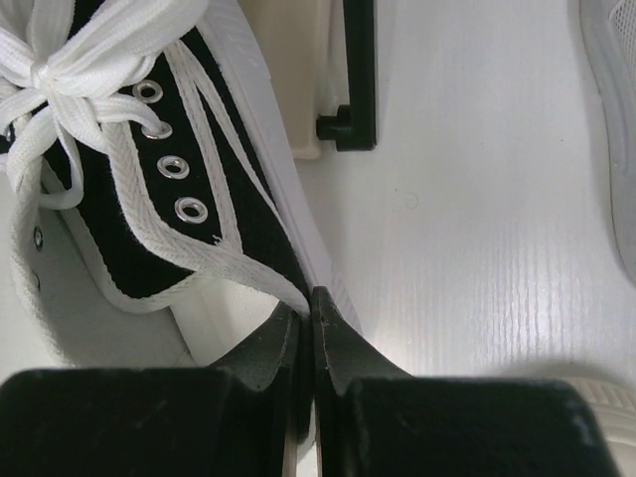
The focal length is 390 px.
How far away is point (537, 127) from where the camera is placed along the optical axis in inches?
8.34

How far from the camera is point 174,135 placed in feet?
0.38

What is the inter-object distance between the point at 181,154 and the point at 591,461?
0.11m

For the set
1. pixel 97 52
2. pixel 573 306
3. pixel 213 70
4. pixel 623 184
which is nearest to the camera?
pixel 97 52

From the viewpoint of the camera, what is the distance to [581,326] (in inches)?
8.23

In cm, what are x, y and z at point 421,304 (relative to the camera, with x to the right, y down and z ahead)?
(6.1, 3.7, 22.8)

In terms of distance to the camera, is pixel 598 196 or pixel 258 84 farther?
pixel 598 196

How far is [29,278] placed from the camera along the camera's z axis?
11.5 cm

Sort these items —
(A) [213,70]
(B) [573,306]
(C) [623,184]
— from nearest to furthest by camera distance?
(A) [213,70] < (C) [623,184] < (B) [573,306]

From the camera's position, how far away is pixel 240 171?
122mm

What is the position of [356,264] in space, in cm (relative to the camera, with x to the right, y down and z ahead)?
(2.3, 1.4, 23.6)

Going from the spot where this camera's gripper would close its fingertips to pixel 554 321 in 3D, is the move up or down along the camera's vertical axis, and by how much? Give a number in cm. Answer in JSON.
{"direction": "down", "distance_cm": 2.4}

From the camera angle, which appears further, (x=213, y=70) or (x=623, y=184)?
(x=623, y=184)

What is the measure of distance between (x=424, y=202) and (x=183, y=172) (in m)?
0.15

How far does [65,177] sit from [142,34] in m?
0.06

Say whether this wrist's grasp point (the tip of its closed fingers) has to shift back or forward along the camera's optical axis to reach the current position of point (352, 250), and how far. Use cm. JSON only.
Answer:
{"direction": "forward", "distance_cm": 8.8}

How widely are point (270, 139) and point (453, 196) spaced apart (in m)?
0.13

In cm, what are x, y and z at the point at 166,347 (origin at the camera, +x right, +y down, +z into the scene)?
(-6.2, 4.3, 15.9)

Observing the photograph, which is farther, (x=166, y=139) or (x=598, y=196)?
(x=598, y=196)

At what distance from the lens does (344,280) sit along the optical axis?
0.783 feet

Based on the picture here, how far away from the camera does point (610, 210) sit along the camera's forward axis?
0.670ft

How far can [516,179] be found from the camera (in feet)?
0.70

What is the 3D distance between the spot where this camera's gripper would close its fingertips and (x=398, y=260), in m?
0.10

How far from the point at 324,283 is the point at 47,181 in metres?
0.10

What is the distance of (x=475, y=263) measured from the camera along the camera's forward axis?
22.1 cm

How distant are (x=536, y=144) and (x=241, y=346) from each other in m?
0.20

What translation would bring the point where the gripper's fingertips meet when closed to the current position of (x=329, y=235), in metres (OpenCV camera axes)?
(0.011, -0.024, 0.091)
